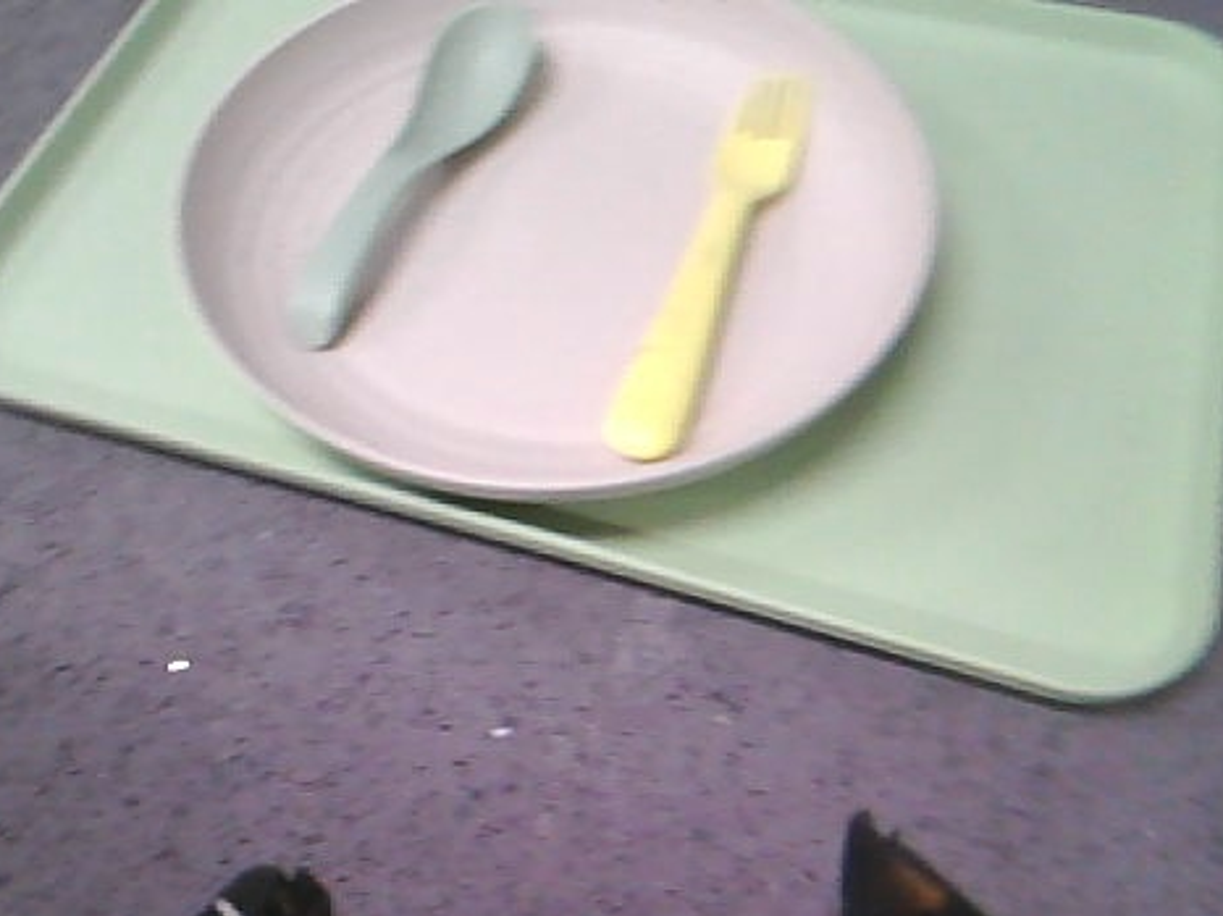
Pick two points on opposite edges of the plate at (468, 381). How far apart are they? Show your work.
Actual span ≈ 21.7 cm
Edge pixels: (182, 250), (932, 250)
Apparent span = 932 − 182 = 750 px
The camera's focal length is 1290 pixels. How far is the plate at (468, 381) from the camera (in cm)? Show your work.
Distance = focal length × actual span ÷ apparent span = 1290 × 21.7 ÷ 750 = 37.3 cm
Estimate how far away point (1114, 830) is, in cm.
30.9
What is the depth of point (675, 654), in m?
0.34
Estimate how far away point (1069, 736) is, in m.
0.32
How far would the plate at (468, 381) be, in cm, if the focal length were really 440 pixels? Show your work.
Distance = focal length × actual span ÷ apparent span = 440 × 21.7 ÷ 750 = 12.7 cm
